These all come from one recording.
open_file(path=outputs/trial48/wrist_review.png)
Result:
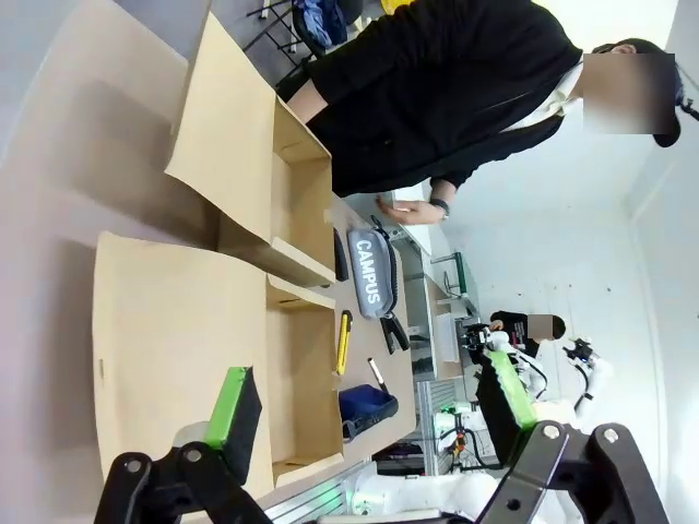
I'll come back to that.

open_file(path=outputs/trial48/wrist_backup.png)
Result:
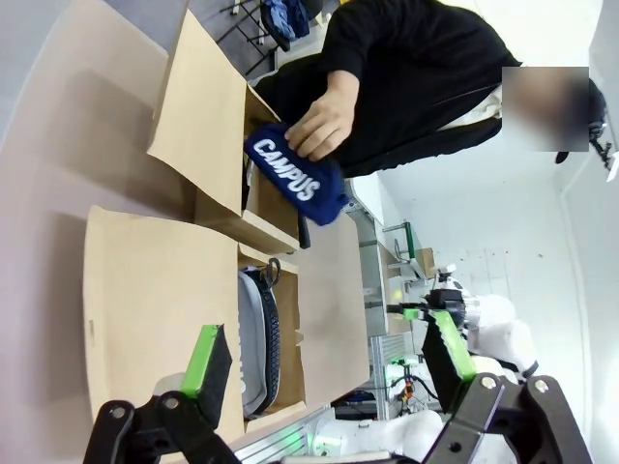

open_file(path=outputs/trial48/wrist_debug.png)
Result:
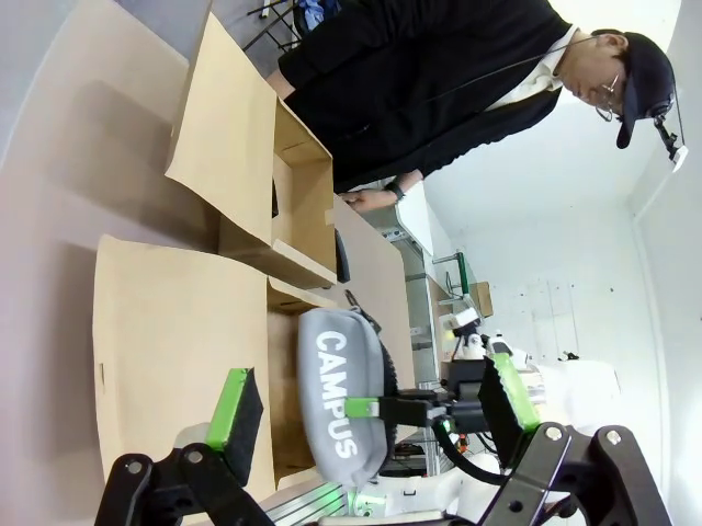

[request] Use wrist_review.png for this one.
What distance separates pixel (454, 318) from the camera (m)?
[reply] The range from the camera to pixel (454, 318) is 2.377m.
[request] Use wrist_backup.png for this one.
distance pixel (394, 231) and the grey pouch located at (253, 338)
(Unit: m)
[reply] distance from pixel (394, 231) to the grey pouch located at (253, 338) is roughly 1.958m
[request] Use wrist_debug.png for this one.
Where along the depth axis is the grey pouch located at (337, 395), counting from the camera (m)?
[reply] Along the camera's viewing axis, the grey pouch located at (337, 395) is 0.445m out.
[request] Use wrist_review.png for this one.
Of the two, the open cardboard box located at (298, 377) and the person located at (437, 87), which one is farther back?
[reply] Of the open cardboard box located at (298, 377) and the person located at (437, 87), the one with the larger depth is the person.
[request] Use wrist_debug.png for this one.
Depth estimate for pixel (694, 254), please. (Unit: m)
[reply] Pixel (694, 254) has a depth from the camera of 2.048m.
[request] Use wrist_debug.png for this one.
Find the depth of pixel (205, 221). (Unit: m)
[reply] From the lens, pixel (205, 221) is about 0.479m away.
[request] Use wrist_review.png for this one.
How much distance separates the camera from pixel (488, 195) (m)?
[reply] The distance from the camera to pixel (488, 195) is 3.192m.
